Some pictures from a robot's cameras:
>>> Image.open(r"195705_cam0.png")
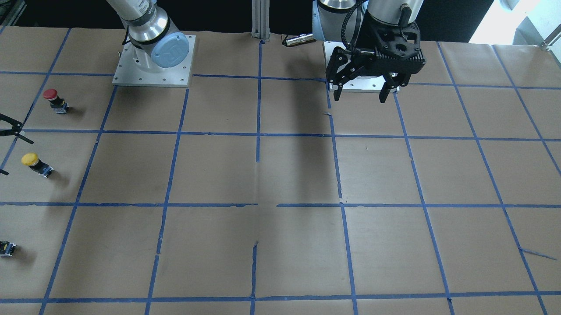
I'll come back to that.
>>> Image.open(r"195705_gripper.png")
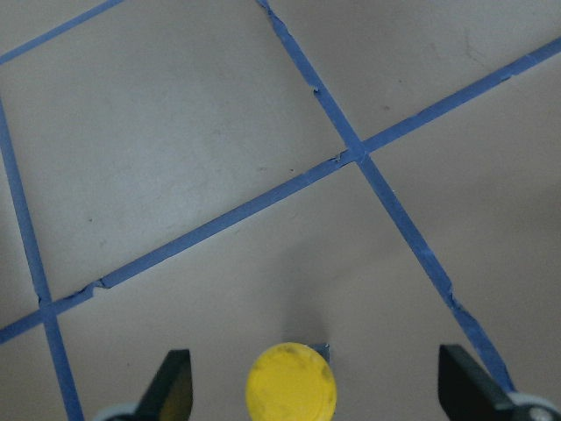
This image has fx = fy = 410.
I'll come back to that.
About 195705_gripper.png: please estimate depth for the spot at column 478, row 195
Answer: Roughly 25.8 centimetres.
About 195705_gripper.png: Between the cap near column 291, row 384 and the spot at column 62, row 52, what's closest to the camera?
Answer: The cap near column 291, row 384.
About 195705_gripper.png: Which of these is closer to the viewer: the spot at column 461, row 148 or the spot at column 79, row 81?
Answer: The spot at column 461, row 148.
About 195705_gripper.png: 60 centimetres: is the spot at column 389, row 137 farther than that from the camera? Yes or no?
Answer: No.
